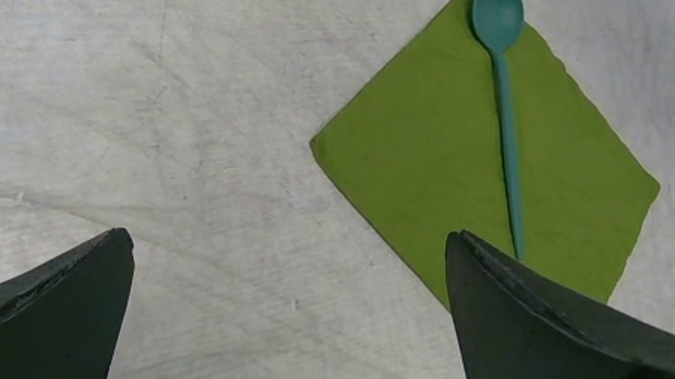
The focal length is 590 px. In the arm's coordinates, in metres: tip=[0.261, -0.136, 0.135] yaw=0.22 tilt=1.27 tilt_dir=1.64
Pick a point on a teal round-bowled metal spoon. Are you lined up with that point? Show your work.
Teal round-bowled metal spoon: pixel (498, 3)
Where the gripper would land, going straight down: (174, 299)
Error right in the picture: about 0.187 m
Error up in the picture: about 0.200 m
Picture right, in the arm's axes = (cos(yaw), sin(yaw)) = (cos(0.22), sin(0.22)) = (0.976, 0.218)
Picture up, in the arm's axes = (-sin(yaw), cos(yaw)) = (-0.218, 0.976)
Move = error right * picture right + error up * picture up = 0.187 * (0.976, 0.218) + 0.200 * (-0.218, 0.976) = (0.139, 0.236) m
New position = tip + move = (0.261, -0.136) + (0.139, 0.236) = (0.400, 0.100) m
Length of the move = sqrt(0.139^2 + 0.236^2) = 0.274 m
Lined up (within 0.02 m)? 0.274 >= 0.02, so no
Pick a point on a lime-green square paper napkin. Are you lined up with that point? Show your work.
Lime-green square paper napkin: pixel (411, 152)
Where the gripper would land, going straight down: (174, 299)
Error right in the picture: about 0.124 m
Error up in the picture: about 0.090 m
Picture right, in the arm's axes = (cos(yaw), sin(yaw)) = (cos(0.22), sin(0.22)) = (0.976, 0.218)
Picture up, in the arm's axes = (-sin(yaw), cos(yaw)) = (-0.218, 0.976)
Move = error right * picture right + error up * picture up = 0.124 * (0.976, 0.218) + 0.090 * (-0.218, 0.976) = (0.101, 0.115) m
New position = tip + move = (0.261, -0.136) + (0.101, 0.115) = (0.362, -0.021) m
Length of the move = sqrt(0.101^2 + 0.115^2) = 0.153 m
Lined up (within 0.02 m)? 0.153 >= 0.02, so no
